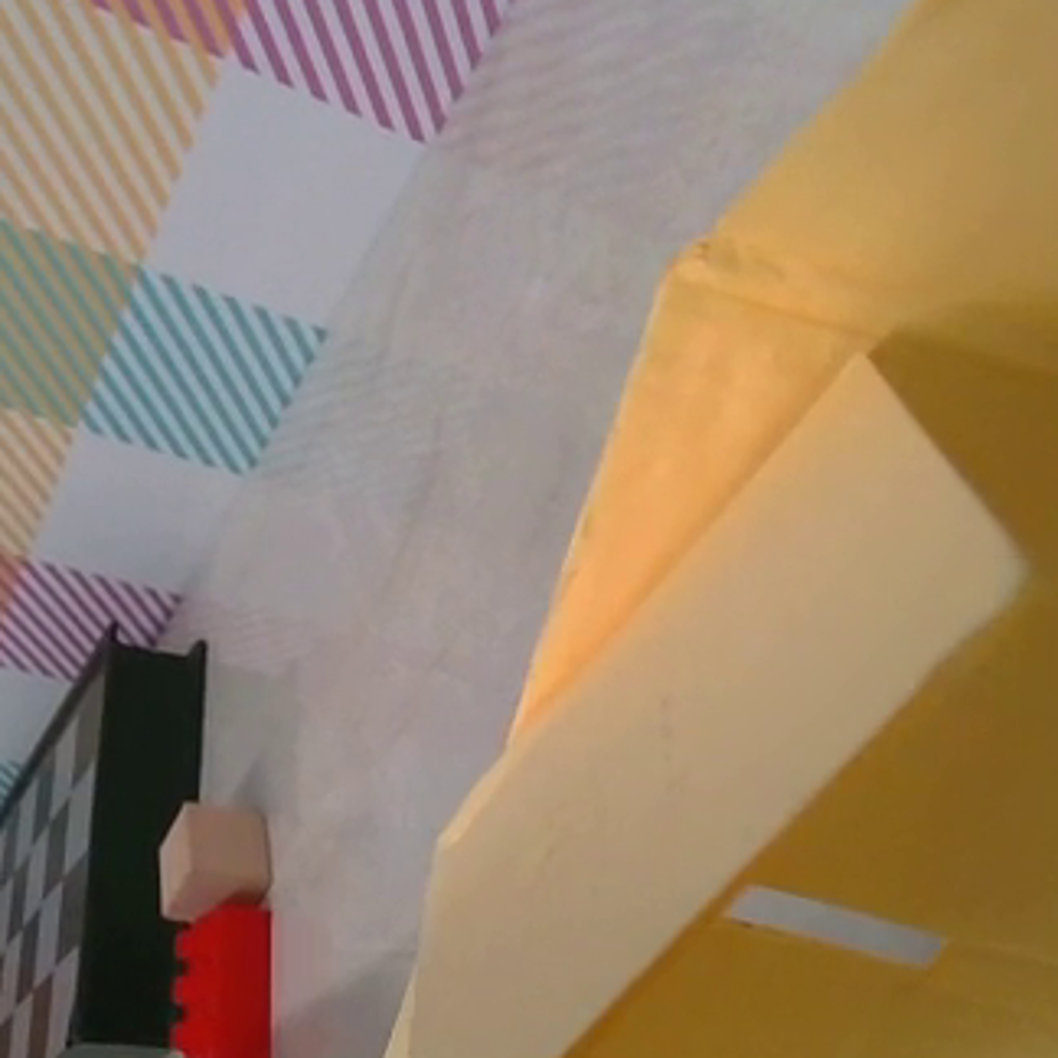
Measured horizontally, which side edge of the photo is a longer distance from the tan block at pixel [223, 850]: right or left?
right
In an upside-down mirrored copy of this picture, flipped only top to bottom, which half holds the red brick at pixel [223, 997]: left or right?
left
